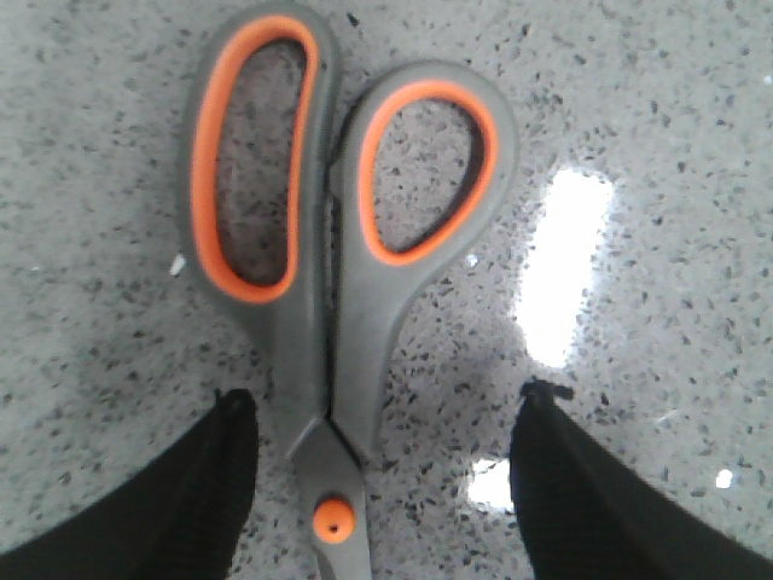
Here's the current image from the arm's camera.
With the gripper as reference, the scissors sits to the left.
The range from the camera to the scissors is 15 centimeters.
